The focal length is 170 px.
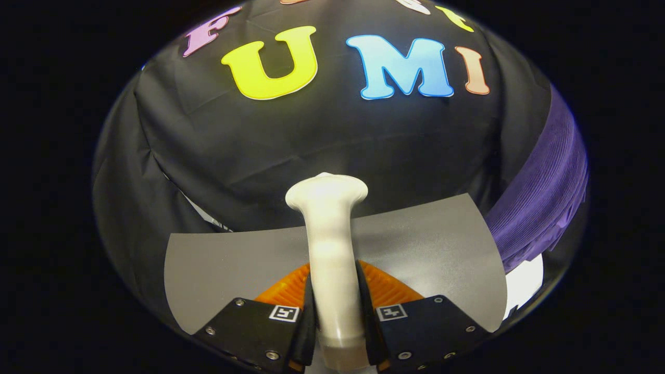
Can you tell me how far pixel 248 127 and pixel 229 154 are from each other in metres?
0.134

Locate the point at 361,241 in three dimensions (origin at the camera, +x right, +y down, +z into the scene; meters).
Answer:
(0.032, 0.068, 0.175)

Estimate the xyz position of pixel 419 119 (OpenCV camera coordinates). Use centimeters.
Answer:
(32.9, -29.9, 54.2)

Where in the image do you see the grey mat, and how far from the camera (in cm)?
(431, 244), 15.3 cm

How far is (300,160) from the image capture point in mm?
636

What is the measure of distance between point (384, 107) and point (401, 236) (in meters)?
0.530

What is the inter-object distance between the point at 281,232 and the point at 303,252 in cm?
4.4

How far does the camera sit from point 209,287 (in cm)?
14.3

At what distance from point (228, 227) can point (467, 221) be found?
93.6cm

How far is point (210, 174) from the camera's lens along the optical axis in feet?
1.769

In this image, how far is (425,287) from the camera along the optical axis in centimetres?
12.2

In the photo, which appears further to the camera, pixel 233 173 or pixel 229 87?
pixel 233 173

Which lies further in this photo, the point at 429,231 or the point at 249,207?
the point at 249,207

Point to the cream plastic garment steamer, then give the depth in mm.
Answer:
(330, 249), 129 mm

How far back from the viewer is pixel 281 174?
2.143 feet

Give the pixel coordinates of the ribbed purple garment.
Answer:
(546, 192)

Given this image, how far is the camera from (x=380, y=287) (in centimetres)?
9.2

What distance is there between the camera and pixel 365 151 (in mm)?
643

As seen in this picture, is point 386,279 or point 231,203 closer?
point 386,279

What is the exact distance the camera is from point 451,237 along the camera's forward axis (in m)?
0.151
